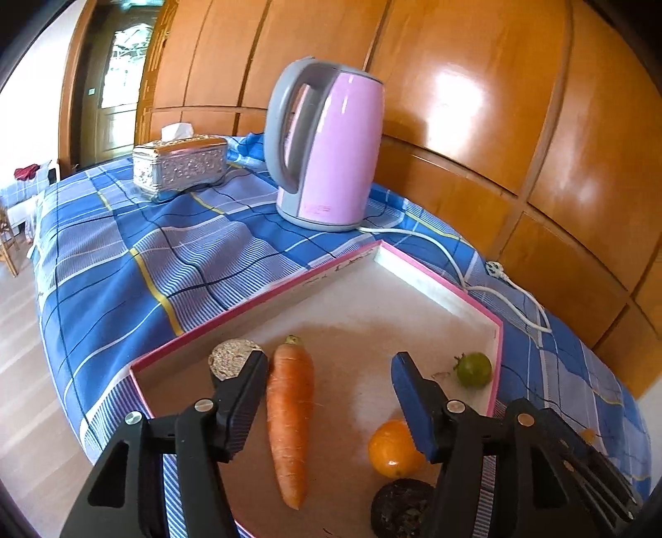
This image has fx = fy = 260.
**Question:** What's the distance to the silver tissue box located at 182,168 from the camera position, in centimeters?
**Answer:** 35.7 cm.

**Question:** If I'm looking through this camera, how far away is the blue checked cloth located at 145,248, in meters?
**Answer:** 0.225 m.

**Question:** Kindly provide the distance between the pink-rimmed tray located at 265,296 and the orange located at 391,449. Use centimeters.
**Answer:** 13.4 cm.

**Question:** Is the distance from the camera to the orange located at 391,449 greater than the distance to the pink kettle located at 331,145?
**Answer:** No.

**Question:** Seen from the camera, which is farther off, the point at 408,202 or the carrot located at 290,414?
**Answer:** The point at 408,202.

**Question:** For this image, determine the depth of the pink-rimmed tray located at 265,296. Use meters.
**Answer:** 0.185 m.

